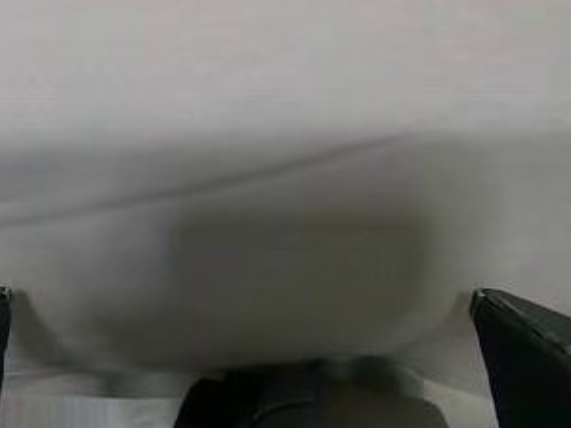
the spot at pixel (466, 169) observed depth:
108 millimetres.
the spot at pixel (476, 39) observed depth:
98 millimetres.
which farther the spot at pixel (497, 216) vs the spot at pixel (222, 4):
The spot at pixel (497, 216).
range to the spot at pixel (46, 182):
101 millimetres.
the spot at pixel (340, 2) depth (from camera):
94 millimetres.
